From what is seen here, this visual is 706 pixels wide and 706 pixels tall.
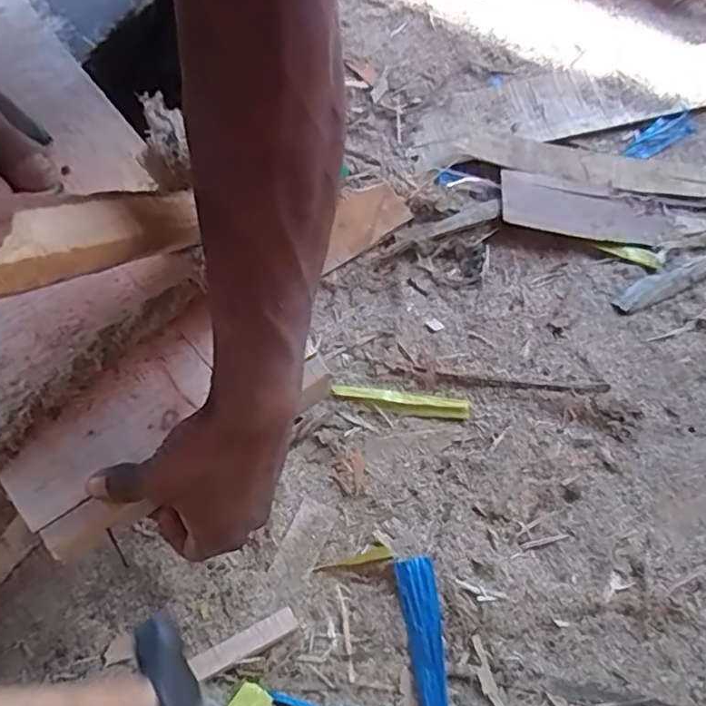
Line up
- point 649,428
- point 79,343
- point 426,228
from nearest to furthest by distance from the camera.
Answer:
point 79,343 < point 649,428 < point 426,228

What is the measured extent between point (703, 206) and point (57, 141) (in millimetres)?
587

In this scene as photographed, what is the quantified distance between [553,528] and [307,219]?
336mm

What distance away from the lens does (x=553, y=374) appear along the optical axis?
542mm

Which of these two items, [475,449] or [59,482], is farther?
[475,449]

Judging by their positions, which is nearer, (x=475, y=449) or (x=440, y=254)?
(x=475, y=449)

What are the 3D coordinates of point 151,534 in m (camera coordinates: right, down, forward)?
(-0.163, 0.148, 0.502)

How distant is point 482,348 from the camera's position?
56.2cm

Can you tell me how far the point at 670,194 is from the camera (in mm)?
618

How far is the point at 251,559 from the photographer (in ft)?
1.60

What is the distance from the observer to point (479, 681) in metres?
0.43

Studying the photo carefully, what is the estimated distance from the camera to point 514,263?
1.993 feet

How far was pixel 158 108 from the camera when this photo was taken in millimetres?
367

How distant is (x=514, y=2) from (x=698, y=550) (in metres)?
0.64

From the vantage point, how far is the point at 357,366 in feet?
1.83

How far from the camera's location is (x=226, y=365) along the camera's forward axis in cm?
33.5

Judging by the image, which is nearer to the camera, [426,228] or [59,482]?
[59,482]

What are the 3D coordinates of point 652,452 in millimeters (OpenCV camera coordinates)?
(262, 87, 508)

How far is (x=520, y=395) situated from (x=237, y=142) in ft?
1.13

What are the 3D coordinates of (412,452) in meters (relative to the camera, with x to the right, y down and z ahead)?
(0.053, 0.087, 0.524)

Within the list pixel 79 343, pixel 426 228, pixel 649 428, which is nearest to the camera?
pixel 79 343

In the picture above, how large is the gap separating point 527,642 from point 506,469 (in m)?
0.14

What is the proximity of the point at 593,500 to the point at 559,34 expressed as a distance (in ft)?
1.79
